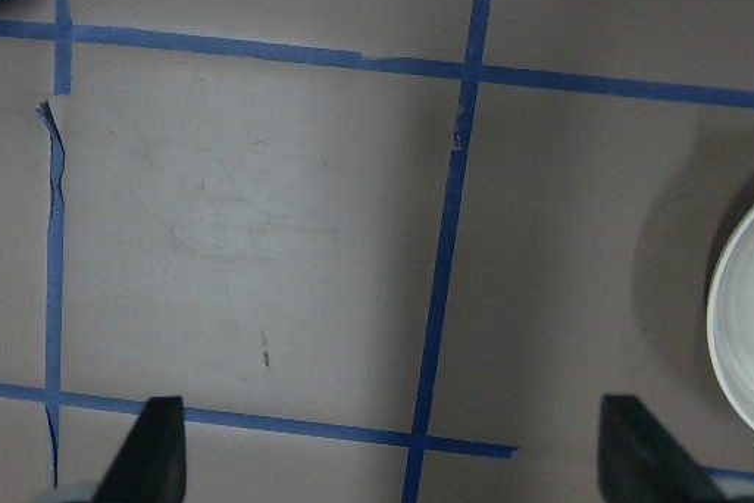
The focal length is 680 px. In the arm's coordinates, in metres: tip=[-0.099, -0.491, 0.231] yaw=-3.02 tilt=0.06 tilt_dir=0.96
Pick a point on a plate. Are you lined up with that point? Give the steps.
Plate: pixel (748, 283)
Spot straight below the gripper: (374, 196)
Gap right in the image: about 0.220 m
Gap up in the image: about -0.054 m
Image right, in the arm's axes = (cos(yaw), sin(yaw)) = (cos(-3.02), sin(-3.02)) = (-0.993, -0.121)
Image up, in the arm's axes = (-sin(yaw), cos(yaw)) = (0.121, -0.993)
Move = gap right * image right + gap up * image up = 0.220 * (-0.993, -0.121) + (-0.054) * (0.121, -0.993) = (-0.225, 0.027) m
Goal = tip + move = (-0.099, -0.491) + (-0.225, 0.027) = (-0.324, -0.464) m
Distance to move = sqrt((-0.225)^2 + 0.027^2) = 0.227 m
Lined up (within 0.02 m)? 0.227 >= 0.02, so no
